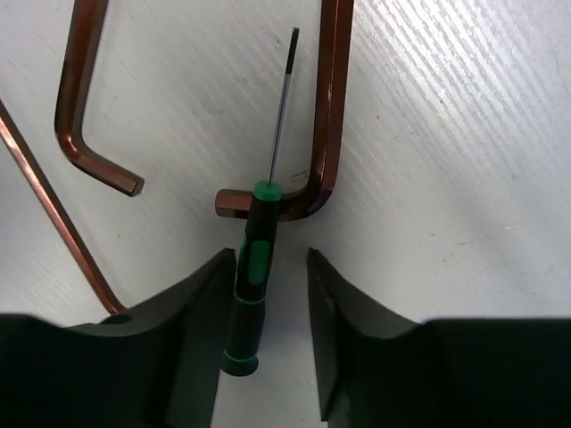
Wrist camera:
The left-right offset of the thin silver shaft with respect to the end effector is 1 centimeter to the right.
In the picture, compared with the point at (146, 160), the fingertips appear lower.
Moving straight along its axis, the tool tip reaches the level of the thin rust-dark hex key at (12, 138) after 4 centimeters.
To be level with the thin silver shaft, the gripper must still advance 4 centimeters.
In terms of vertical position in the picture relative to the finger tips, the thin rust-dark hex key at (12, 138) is further up.
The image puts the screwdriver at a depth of 13 centimeters.
